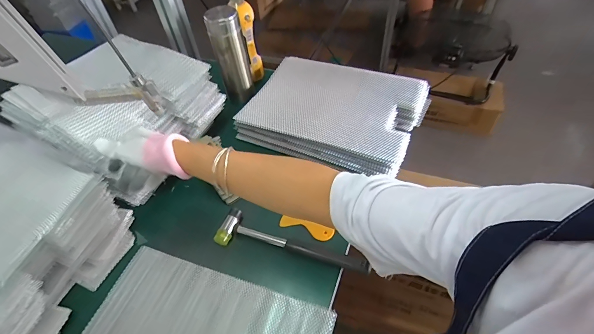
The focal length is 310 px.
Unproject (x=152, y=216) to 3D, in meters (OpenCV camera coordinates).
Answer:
(-0.257, 0.088, 0.551)

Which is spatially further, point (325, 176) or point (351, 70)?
point (351, 70)

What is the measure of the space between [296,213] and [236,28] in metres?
0.437

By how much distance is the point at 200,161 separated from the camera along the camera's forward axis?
0.382 m

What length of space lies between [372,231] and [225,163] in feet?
0.630

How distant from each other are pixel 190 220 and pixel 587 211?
507 millimetres

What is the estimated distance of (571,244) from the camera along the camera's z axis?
6.92 inches

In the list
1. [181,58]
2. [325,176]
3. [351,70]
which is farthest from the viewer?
[351,70]

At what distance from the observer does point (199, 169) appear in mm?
389

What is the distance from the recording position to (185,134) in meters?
0.656

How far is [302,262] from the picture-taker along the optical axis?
19.54 inches

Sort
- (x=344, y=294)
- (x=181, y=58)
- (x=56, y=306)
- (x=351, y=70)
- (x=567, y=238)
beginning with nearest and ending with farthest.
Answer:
(x=567, y=238), (x=56, y=306), (x=181, y=58), (x=351, y=70), (x=344, y=294)

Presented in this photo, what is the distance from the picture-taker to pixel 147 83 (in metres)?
0.286

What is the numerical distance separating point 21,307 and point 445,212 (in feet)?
1.682

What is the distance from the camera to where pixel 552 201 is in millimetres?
200

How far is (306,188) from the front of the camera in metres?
0.370

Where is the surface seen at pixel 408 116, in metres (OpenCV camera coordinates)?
(0.225, -0.103, 0.628)

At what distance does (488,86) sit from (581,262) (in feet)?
5.481

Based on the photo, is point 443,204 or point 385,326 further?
point 385,326

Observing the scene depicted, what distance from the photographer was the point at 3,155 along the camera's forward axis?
0.538 metres

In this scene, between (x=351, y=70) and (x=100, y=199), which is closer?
(x=100, y=199)

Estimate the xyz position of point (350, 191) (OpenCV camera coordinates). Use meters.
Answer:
(0.057, 0.027, 0.334)

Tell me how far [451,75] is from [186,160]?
1.592m
